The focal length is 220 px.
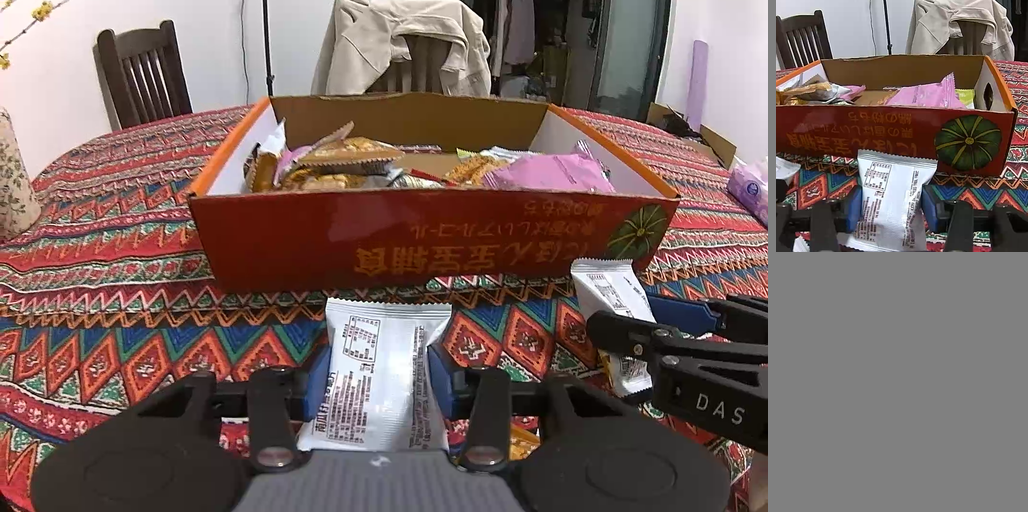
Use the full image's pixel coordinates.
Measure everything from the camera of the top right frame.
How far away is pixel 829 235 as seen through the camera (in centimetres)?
6.4

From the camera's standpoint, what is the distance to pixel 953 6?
1031mm

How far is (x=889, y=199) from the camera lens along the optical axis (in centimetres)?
13.5

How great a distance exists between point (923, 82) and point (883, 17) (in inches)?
60.51

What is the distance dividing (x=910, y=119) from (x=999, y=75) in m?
0.14

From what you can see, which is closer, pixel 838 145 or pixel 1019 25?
pixel 838 145

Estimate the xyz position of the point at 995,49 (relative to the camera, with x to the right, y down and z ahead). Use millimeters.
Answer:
(487, -403, 1053)

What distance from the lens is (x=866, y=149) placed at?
0.22 m

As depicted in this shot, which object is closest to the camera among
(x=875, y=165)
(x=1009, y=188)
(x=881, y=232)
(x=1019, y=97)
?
(x=881, y=232)

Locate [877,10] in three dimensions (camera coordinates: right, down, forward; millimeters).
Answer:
(-186, -951, 1656)

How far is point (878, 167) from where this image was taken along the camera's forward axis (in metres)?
0.16

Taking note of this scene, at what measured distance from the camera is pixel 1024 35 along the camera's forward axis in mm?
2686

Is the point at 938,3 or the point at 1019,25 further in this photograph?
the point at 1019,25

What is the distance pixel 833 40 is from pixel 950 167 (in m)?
1.31

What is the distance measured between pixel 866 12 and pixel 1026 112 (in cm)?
163.8

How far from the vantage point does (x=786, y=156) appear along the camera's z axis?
0.26 metres

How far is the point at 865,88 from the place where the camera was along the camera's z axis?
1.335 ft
